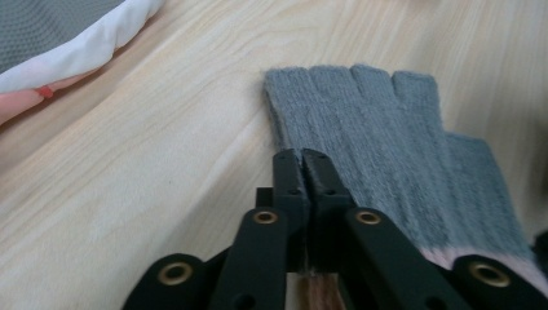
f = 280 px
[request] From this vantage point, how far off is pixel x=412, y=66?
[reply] I'd say 18.5 centimeters.
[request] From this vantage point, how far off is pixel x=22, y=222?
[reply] I'd say 10.3 centimeters.
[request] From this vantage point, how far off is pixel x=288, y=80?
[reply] I'd say 13.8 centimeters.
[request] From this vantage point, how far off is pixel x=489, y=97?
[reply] I'd say 19.1 centimeters.
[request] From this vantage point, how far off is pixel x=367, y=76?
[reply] I'd say 14.8 centimeters.
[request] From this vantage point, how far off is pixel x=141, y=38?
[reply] I'd say 14.7 centimeters.
